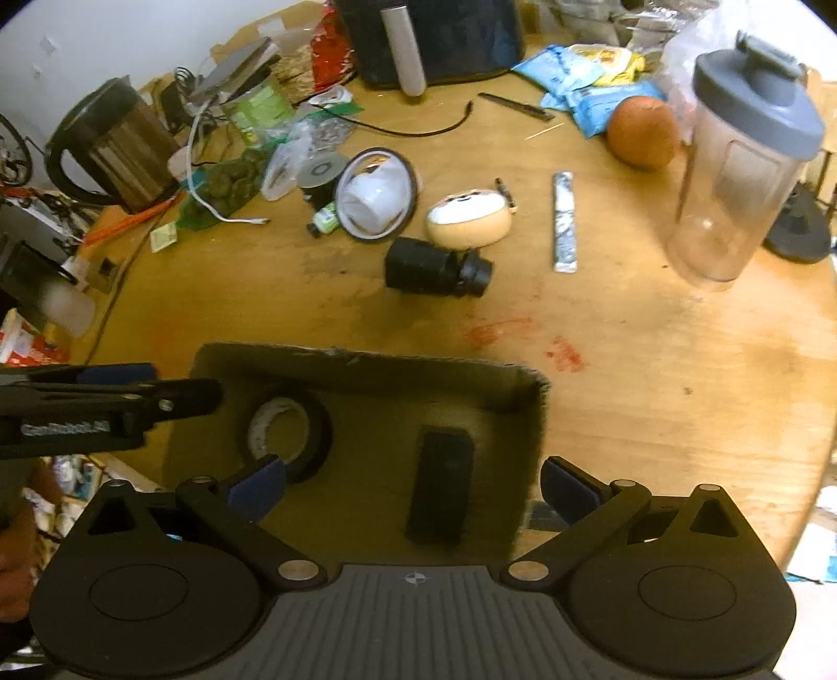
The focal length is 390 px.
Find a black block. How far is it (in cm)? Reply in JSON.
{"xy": [441, 483], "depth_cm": 23.5}
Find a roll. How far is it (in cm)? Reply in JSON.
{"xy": [287, 437], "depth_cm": 28.5}
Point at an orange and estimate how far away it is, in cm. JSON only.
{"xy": [643, 131], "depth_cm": 27.4}
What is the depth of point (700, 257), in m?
0.230
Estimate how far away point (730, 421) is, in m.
0.207
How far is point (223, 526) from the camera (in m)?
0.064
